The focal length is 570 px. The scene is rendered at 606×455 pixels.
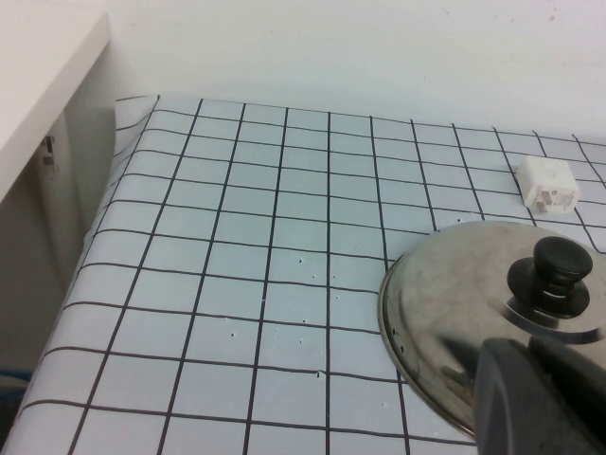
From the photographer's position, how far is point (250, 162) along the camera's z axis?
0.550m

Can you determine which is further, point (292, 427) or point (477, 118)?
point (477, 118)

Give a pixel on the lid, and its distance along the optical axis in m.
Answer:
(454, 303), 0.386 m

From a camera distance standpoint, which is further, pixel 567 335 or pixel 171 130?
pixel 171 130

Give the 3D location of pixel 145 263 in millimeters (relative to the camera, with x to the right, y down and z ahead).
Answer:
(-115, 21, 427)

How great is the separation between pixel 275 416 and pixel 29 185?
1.531 ft

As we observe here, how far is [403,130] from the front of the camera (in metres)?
0.631

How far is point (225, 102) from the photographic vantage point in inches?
25.21

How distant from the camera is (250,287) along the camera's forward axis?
420mm

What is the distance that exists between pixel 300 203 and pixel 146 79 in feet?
0.871

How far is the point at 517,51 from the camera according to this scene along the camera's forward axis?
61.5 cm

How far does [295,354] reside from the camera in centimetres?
37.8

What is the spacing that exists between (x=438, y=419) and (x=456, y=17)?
1.386ft

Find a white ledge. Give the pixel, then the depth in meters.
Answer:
(38,77), 0.498 meters

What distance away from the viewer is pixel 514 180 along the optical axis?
0.576 meters

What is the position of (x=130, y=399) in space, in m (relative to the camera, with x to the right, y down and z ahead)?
(-0.099, 0.097, 0.339)

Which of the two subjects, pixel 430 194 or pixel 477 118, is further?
pixel 477 118

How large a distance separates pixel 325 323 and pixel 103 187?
0.450 metres

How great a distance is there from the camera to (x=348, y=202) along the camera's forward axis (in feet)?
1.692
